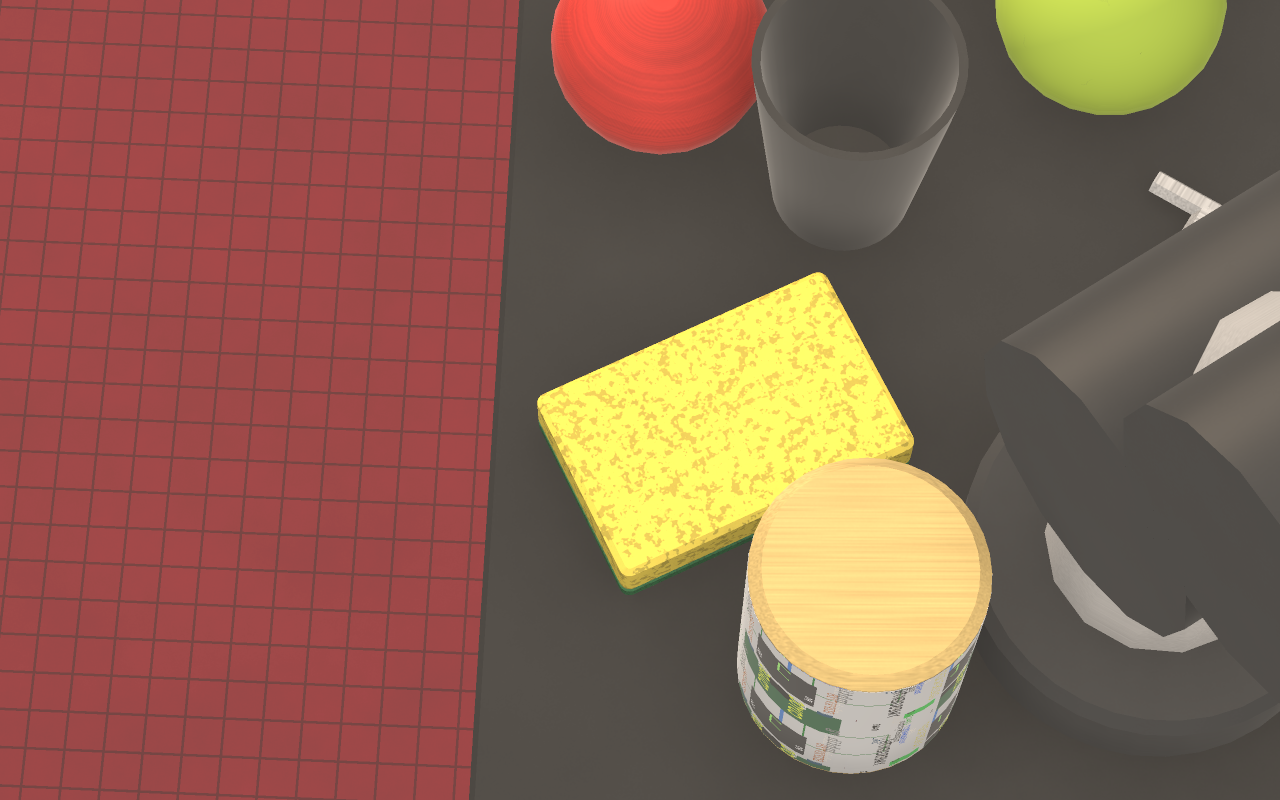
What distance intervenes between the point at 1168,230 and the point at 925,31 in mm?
127

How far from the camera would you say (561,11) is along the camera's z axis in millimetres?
1115

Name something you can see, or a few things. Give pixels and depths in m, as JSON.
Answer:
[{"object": "sponge", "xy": [717, 428], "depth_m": 1.090}, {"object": "cup", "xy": [854, 105], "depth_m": 1.139}]

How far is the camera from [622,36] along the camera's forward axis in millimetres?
1093

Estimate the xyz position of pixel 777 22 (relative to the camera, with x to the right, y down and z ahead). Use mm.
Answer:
(45, -123, 1067)

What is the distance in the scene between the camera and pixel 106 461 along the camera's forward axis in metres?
1.778

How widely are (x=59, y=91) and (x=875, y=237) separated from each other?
0.840 m

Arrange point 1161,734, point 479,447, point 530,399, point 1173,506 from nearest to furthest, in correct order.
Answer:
point 1173,506 < point 1161,734 < point 530,399 < point 479,447

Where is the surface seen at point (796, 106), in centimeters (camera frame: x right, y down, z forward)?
(5.4, -10.1, 112.7)

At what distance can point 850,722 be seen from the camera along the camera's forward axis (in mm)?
1009

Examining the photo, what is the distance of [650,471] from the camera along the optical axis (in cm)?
108.5

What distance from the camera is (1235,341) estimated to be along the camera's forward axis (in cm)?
88.2

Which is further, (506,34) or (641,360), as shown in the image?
(506,34)

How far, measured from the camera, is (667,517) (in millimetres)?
1079

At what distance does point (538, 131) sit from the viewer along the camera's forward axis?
115.5cm

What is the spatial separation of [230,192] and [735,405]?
79.4cm

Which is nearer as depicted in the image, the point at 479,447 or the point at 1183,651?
the point at 1183,651

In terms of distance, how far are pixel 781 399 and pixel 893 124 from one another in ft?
0.368
